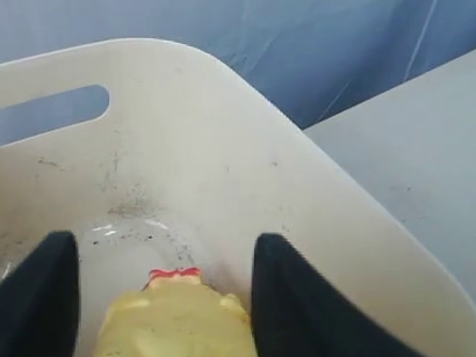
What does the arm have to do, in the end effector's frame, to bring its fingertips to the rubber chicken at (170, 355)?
0.001 m to the right / 0.092 m down / 0.075 m forward.

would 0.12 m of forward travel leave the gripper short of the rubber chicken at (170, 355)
No.

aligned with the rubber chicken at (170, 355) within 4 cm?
No.

